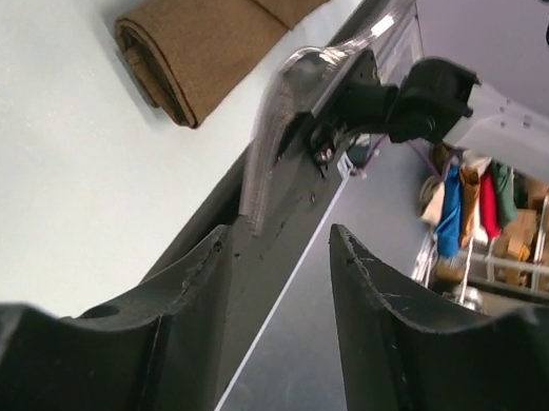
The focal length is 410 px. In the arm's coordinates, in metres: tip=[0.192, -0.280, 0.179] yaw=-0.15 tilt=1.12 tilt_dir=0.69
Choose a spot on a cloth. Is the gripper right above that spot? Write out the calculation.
Cloth: pixel (200, 34)
Going straight down, the gripper lands at: (50, 190)
Offset right in the picture ≈ 0.101 m
Offset up in the picture ≈ 0.104 m
Picture right, in the arm's axes = (cos(yaw), sin(yaw)) = (cos(-0.15), sin(-0.15)) = (0.989, -0.149)
Picture up, in the arm's axes = (-sin(yaw), cos(yaw)) = (0.149, 0.989)
Move = offset right × picture right + offset up × picture up = 0.101 × (0.989, -0.149) + 0.104 × (0.149, 0.989) = (0.115, 0.088) m
Target = tip + move = (0.192, -0.280) + (0.115, 0.088) = (0.307, -0.192) m
Distance to move = √(0.115² + 0.088²) = 0.145 m
Lined up (within 0.02 m)? 0.145 ≥ 0.02, so no
